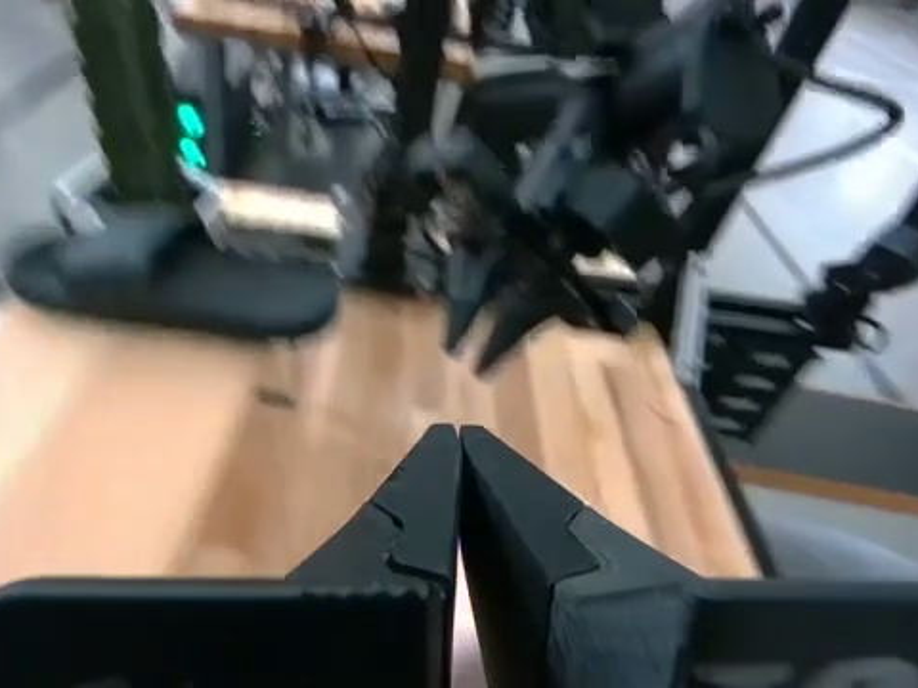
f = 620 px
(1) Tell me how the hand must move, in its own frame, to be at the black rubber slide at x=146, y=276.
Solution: 0.202 metres to the left / 0.046 metres down / 0.338 metres forward
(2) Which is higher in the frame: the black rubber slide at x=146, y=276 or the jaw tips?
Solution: the black rubber slide at x=146, y=276
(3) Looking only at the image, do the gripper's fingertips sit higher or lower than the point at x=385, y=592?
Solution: higher
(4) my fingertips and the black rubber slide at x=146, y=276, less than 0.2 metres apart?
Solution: no
